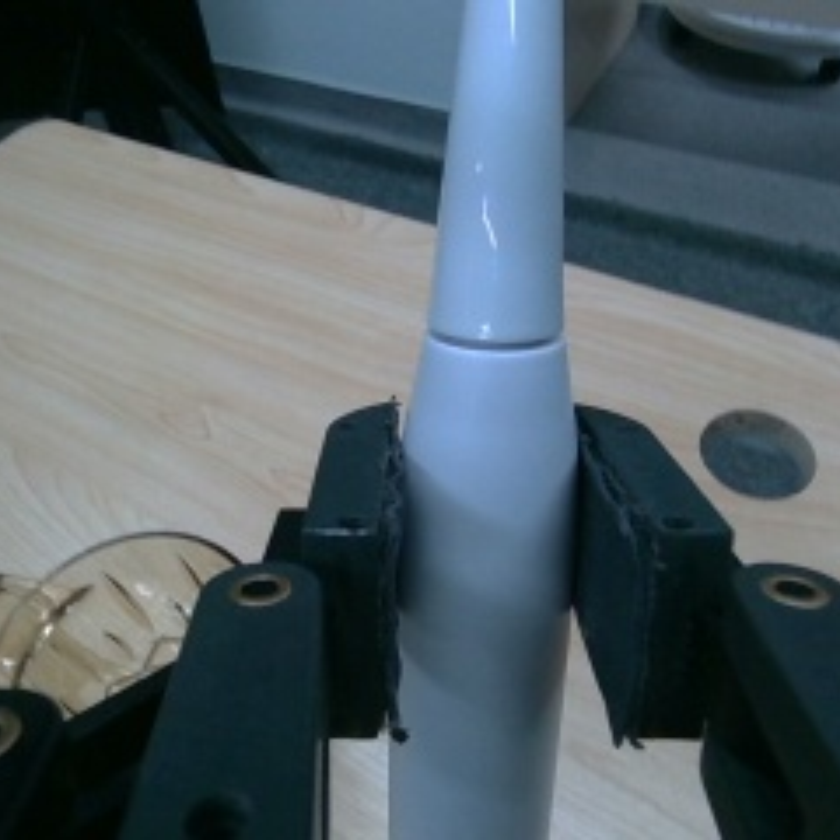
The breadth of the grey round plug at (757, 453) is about 4.9cm.
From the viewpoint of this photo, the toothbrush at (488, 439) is 8.7cm away.
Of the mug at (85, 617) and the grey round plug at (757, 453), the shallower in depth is the mug.
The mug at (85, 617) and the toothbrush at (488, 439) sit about 18.0cm from each other.
